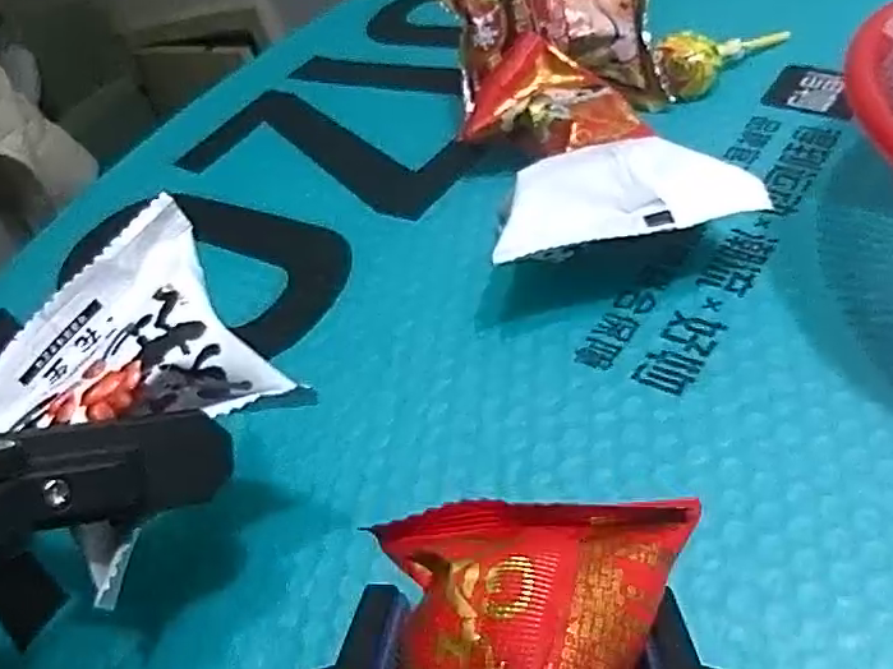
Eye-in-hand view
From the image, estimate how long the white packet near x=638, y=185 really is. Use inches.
About 2.6 inches.
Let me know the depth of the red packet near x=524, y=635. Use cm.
Roughly 9.6 centimeters from the viewpoint.
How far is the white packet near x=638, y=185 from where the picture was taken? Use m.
I'd say 0.212 meters.
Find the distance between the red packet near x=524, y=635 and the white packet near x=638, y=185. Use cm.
Around 15.0 centimeters.
